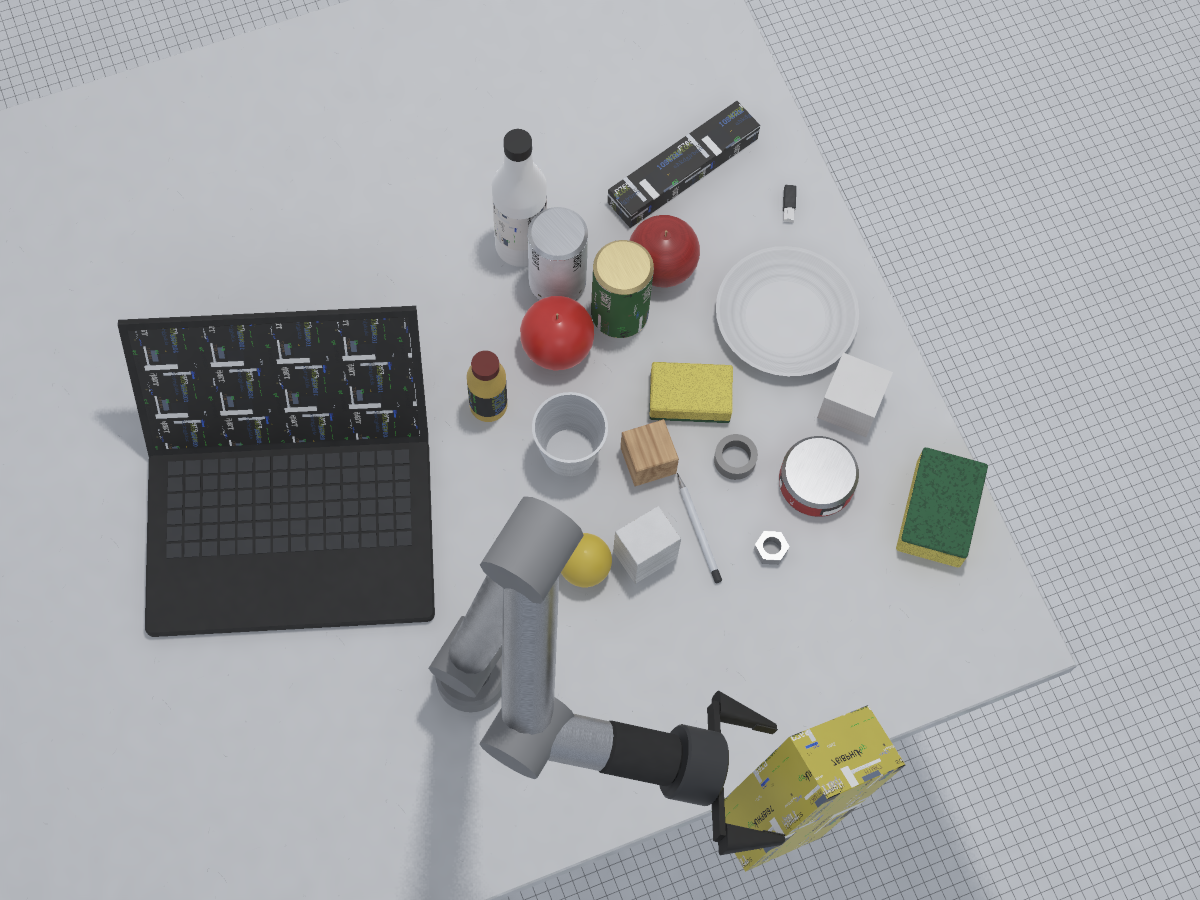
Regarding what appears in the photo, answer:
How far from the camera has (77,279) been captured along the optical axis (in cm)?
214.3

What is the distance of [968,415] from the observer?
2900 mm

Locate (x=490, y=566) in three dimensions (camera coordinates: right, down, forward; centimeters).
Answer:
(-8.3, 8.9, 142.8)

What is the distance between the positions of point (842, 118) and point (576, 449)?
48.11 inches

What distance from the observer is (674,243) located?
2095 millimetres

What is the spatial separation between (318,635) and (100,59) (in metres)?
1.475

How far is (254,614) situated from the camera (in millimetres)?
1993

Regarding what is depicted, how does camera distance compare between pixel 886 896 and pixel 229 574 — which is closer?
pixel 229 574

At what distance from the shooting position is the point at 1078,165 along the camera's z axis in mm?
3065

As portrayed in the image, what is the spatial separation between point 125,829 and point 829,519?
2.672 ft

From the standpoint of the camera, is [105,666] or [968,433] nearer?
[105,666]

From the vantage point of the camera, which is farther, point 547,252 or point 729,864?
point 729,864

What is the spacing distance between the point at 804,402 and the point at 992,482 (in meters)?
0.843

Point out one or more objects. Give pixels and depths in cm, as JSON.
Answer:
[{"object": "pen", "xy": [699, 531], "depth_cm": 204.3}, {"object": "sponge", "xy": [942, 507], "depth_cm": 202.7}]

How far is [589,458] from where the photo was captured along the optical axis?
2004 mm

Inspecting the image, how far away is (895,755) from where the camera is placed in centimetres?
163.1

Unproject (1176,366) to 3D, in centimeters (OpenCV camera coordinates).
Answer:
(90.5, -13.1, 293.9)

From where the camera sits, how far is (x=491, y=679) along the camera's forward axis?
1.951 metres
